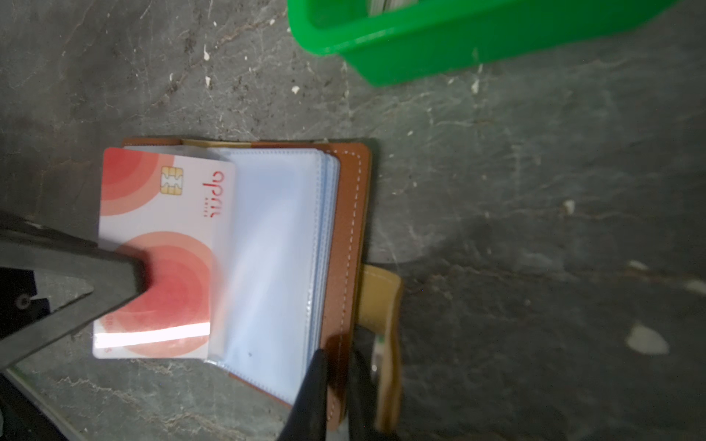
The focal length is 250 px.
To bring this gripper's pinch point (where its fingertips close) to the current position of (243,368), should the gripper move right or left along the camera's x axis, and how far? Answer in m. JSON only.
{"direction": "left", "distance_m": 0.041}

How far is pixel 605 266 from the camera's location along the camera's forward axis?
6.8 cm

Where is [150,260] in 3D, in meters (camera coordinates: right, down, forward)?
(-0.086, 0.017, 0.113)

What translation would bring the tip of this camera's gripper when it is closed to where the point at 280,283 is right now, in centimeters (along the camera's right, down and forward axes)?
(-2.2, -2.7, 0.6)

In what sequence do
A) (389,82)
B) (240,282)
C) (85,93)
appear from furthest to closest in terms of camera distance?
(85,93) > (240,282) > (389,82)

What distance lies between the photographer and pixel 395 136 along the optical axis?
9.0 centimetres

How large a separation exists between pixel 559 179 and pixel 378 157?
0.180ft

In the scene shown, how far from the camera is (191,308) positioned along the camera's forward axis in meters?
0.115

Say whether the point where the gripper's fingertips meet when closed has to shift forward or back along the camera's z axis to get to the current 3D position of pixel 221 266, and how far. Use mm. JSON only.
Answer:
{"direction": "forward", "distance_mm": 19}

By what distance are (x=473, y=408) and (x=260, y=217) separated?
10.0 centimetres

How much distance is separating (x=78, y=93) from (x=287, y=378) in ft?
0.784

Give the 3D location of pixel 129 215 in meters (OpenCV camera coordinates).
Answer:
(-0.096, -0.003, 0.114)

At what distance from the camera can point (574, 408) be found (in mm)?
71

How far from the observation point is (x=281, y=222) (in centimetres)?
10.0

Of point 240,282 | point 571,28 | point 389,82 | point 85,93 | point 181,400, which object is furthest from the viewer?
point 85,93

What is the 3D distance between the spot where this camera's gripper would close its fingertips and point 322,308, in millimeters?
20

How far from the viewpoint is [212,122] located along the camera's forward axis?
0.127 metres

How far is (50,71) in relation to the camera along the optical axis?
0.199 meters

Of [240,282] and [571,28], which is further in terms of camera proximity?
[240,282]

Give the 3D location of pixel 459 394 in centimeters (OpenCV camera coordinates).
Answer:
(4.1, 5.4, 8.3)

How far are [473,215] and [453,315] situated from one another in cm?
3.2

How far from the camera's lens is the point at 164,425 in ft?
0.471

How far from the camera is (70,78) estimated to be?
7.32 inches

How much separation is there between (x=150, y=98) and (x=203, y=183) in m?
0.081

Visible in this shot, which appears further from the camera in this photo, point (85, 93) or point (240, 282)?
point (85, 93)

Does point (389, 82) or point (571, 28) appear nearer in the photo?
point (571, 28)

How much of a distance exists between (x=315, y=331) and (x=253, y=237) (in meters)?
0.045
